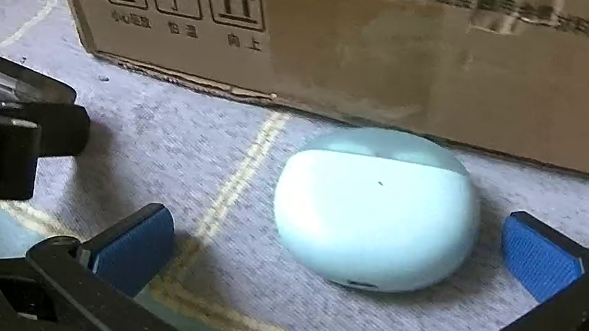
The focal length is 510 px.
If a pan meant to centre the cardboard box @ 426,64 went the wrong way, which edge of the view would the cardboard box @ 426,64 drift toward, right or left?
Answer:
right
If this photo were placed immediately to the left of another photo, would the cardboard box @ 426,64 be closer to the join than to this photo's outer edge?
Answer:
yes
